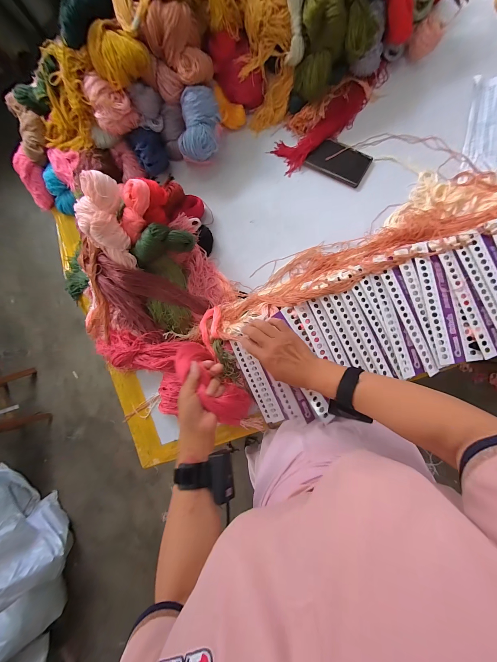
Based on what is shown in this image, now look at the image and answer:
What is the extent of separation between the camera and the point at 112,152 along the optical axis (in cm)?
65.0

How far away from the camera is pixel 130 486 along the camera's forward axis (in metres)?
1.54

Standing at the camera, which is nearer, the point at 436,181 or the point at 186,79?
the point at 186,79

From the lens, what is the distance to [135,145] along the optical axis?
60.4 centimetres

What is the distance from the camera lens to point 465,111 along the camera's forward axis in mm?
550

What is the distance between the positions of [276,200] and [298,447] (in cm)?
58.0

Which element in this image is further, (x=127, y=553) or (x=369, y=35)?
(x=127, y=553)

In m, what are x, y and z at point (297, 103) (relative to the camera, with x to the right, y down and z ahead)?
(0.116, -0.540, 0.580)

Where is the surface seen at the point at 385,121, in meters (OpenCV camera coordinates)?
(0.327, -0.499, 0.583)

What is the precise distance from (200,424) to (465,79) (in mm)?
930

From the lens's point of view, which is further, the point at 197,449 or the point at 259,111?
the point at 259,111

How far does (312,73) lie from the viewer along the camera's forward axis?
52.7cm

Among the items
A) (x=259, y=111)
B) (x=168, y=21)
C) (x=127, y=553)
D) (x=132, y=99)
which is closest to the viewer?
(x=168, y=21)

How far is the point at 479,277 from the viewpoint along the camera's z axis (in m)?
0.46

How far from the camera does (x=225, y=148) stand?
0.64m

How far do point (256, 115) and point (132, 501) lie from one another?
2068 mm

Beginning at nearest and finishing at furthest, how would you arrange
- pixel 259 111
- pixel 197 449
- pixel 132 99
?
pixel 197 449
pixel 132 99
pixel 259 111

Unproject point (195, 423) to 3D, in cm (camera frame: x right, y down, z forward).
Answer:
(-9.2, 16.1, 42.3)

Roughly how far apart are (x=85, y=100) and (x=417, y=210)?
789mm

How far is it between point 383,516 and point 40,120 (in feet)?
3.51

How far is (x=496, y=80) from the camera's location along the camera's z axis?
541mm

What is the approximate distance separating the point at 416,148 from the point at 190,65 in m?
0.53

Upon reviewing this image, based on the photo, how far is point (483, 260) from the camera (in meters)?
0.46
